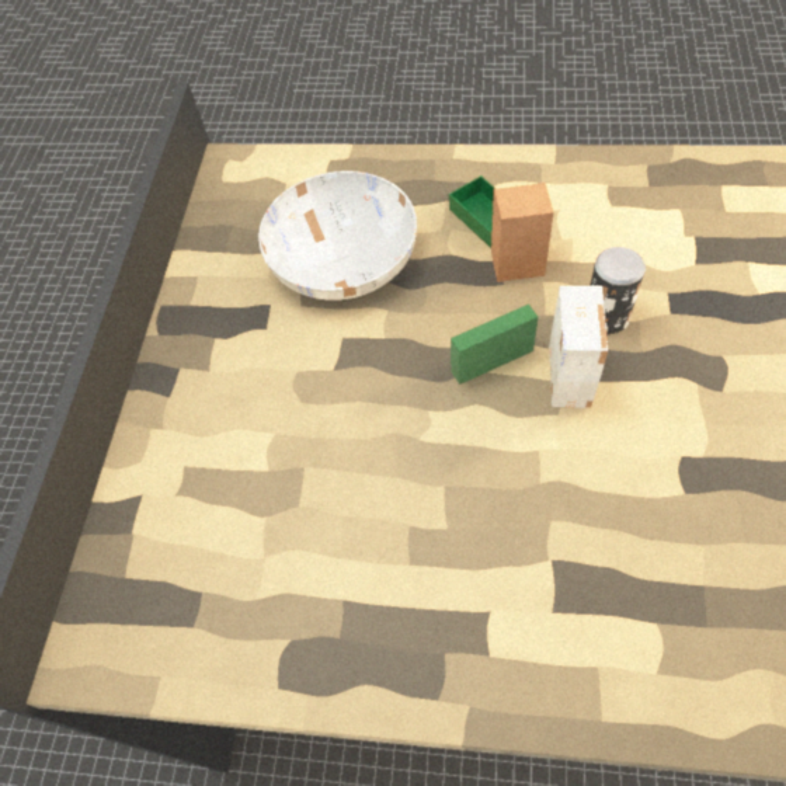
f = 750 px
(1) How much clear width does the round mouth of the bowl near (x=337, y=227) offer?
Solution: about 23.9 cm
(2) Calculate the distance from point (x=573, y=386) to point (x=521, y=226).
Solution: about 24.3 cm
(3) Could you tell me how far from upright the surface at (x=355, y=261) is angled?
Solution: about 90°
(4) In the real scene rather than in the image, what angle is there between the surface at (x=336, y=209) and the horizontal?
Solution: about 33°
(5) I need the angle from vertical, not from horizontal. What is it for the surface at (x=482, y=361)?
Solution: about 0°
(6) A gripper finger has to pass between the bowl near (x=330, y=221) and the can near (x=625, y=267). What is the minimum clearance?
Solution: about 26.7 cm
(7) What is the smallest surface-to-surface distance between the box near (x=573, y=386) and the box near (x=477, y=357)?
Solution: about 2.2 cm
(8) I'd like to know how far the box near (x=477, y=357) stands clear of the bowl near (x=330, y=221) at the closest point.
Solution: about 16.1 cm
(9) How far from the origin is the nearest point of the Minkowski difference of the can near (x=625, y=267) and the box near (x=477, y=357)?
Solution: about 9.0 cm
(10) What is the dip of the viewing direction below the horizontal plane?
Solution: about 59°
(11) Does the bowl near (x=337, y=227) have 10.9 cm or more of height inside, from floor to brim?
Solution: no
